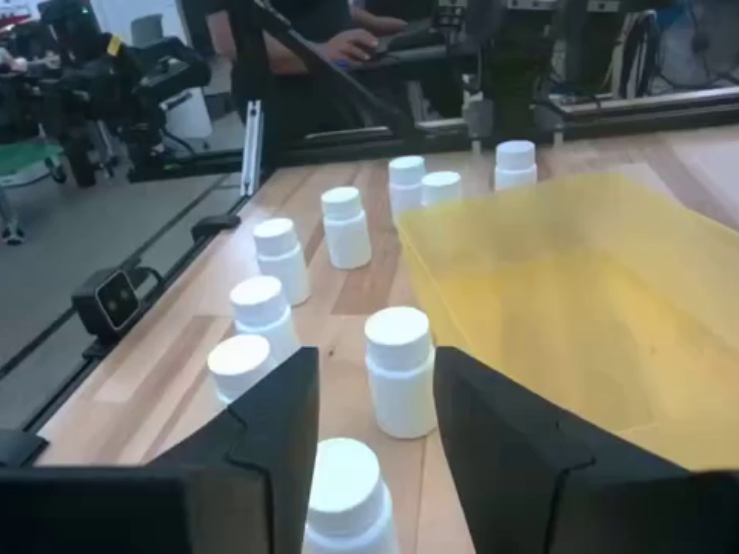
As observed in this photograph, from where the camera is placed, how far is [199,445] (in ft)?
0.201

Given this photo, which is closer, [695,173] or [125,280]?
[125,280]

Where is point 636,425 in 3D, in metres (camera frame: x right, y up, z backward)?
(0.147, -0.082, -0.286)

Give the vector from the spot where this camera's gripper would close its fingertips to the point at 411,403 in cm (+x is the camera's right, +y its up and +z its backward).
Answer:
(2.1, -5.3, -17.4)

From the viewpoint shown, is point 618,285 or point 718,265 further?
point 618,285

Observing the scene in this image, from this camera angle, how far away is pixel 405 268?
46.7 cm

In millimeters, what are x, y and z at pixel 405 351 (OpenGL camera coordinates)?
(18, -39, -265)

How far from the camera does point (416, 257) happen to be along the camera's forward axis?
0.356 m

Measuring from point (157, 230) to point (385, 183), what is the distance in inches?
14.29

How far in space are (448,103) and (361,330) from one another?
1033 millimetres

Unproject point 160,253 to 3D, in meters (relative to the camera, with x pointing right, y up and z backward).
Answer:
(-0.264, 0.030, -0.610)

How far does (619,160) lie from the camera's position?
2.032ft

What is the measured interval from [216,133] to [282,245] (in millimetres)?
3736

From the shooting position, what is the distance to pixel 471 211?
41.8 cm

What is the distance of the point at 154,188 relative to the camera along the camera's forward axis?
88.6cm

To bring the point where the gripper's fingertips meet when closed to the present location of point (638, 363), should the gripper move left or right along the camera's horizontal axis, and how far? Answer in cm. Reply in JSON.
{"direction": "right", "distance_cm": 16.7}

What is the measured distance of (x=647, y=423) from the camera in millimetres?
283

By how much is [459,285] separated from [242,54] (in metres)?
0.504

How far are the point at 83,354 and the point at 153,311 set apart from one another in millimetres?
73

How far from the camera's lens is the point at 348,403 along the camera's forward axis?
32.7cm

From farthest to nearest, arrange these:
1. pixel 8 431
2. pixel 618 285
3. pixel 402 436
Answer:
pixel 618 285, pixel 8 431, pixel 402 436

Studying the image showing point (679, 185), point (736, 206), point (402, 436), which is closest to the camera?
point (402, 436)

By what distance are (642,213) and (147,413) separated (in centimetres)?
39.3

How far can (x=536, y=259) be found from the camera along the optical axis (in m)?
0.448

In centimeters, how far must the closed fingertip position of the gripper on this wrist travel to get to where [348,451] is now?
11.0

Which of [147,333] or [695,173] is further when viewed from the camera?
[695,173]

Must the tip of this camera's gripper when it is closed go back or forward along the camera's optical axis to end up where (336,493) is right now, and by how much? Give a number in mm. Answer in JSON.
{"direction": "forward", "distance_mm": 80}
